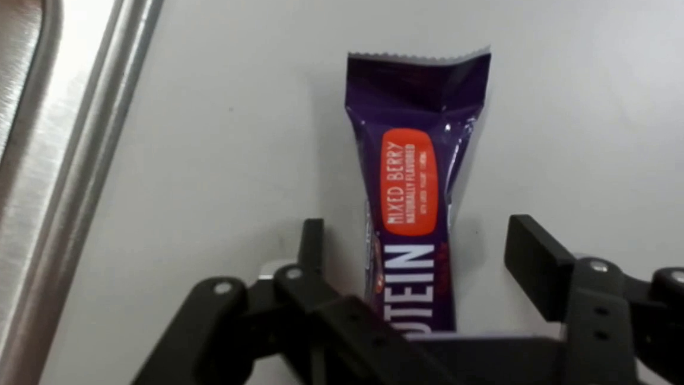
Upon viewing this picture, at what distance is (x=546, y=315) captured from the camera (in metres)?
0.135

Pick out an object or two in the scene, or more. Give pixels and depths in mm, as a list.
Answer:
- chocolate bar (410, 183): 148 mm

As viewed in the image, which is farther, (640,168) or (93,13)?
(640,168)

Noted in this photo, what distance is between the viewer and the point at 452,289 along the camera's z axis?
0.515 feet

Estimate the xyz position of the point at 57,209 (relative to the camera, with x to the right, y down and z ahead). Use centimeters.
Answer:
(-10.4, 0.6, 15.7)

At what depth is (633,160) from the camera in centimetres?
17.7

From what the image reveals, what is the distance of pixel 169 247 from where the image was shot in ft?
0.540

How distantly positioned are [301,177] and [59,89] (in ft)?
0.299

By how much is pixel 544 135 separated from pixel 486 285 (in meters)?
0.065

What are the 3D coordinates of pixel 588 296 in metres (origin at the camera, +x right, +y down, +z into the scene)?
(0.056, 0.024, 0.099)

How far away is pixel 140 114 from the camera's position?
0.157 metres

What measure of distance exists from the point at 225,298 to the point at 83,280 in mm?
88

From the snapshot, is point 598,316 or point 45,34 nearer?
point 598,316

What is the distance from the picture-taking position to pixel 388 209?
14.9cm

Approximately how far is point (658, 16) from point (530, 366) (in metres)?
0.158

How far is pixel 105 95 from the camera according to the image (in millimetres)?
153

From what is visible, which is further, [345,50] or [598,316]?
[345,50]

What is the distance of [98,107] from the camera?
0.154 m
